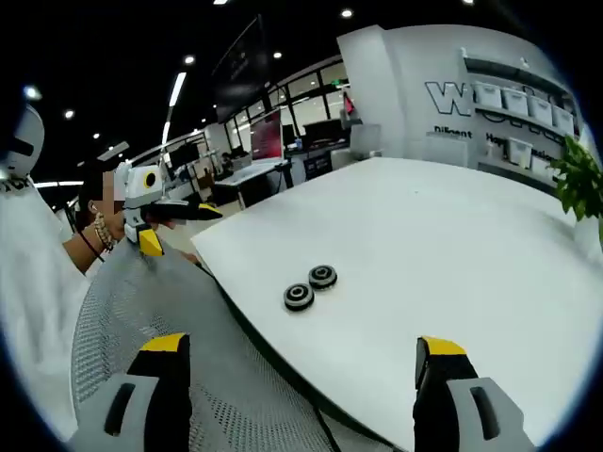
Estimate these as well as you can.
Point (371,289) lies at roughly 28 centimetres from the camera.
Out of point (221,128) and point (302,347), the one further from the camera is point (221,128).
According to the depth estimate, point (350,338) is 22 centimetres from the camera.
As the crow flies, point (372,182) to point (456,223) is 38 centimetres.
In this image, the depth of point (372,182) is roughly 70 centimetres.
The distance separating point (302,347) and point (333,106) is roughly 402 centimetres.
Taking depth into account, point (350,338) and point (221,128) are 572 centimetres apart.
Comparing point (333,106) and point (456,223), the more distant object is point (333,106).
